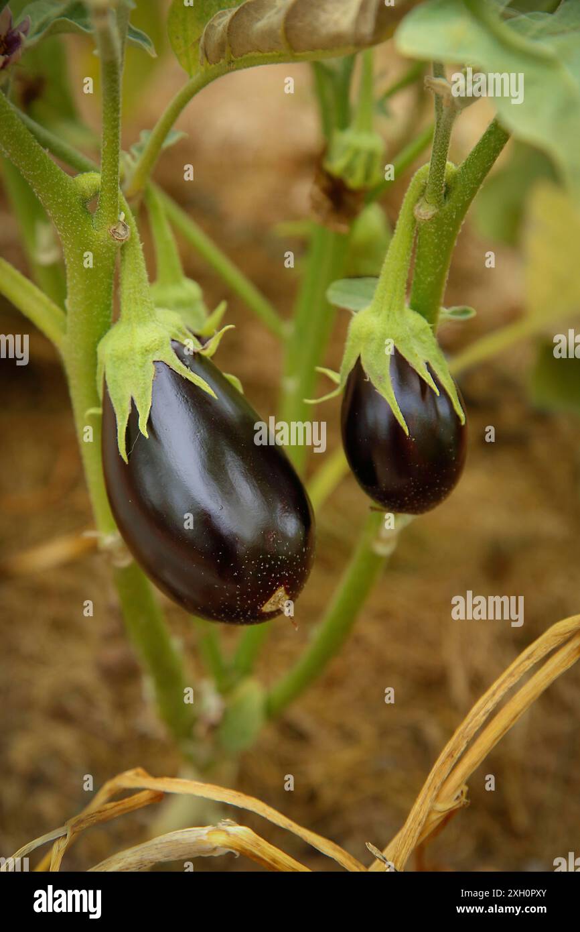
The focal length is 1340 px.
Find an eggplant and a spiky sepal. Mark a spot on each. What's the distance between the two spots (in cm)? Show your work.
Eggplant: at (209, 497), depth: about 57.5 cm
Spiky sepal: at (140, 362), depth: about 58.2 cm
Gap in the image plane: about 6.6 cm
Depth gap = 58.2 - 57.5 = 0.7 cm
Distance = sqrt(gap in the image plane^2 + depth gap^2) = sqrt(6.6^2 + 0.7^2) = 6.6 cm
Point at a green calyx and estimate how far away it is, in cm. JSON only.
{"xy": [396, 320], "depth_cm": 60.0}
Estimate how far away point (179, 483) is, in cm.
57.4
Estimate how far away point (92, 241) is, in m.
0.582
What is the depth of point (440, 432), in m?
0.603
